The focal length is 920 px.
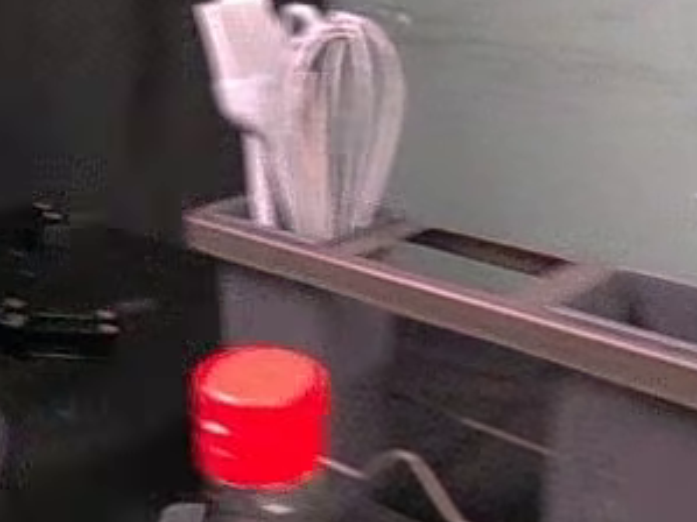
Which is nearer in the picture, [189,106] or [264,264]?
[264,264]

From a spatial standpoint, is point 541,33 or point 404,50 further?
point 404,50

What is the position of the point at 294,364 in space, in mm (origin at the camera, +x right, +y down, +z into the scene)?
(-13, 24, 222)

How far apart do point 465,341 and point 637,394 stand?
1.200 ft

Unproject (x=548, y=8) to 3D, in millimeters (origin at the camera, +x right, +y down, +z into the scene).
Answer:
(186, -236, 842)

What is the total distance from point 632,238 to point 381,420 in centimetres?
54.0

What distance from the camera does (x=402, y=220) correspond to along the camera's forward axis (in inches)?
14.18

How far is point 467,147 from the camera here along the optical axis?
94.1 cm

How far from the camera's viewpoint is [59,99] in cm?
89.0

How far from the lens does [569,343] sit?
0.269m

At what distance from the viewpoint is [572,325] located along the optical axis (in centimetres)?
27.0

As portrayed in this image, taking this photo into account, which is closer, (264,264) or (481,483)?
(264,264)

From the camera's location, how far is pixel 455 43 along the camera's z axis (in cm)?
91.2

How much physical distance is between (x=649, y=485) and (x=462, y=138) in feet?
2.271

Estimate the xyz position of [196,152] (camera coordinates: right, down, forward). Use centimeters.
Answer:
(-16.4, -11.8, 98.6)

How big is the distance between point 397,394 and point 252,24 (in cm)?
29.0

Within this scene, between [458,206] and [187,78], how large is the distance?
31.5cm

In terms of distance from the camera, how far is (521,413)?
0.548 meters

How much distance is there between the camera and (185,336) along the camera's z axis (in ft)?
2.037

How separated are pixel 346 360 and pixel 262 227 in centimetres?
6.2

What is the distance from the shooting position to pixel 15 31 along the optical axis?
0.843m

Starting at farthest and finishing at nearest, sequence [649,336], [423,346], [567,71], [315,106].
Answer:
[567,71]
[423,346]
[315,106]
[649,336]

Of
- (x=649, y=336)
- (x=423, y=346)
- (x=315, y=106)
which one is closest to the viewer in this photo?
(x=649, y=336)
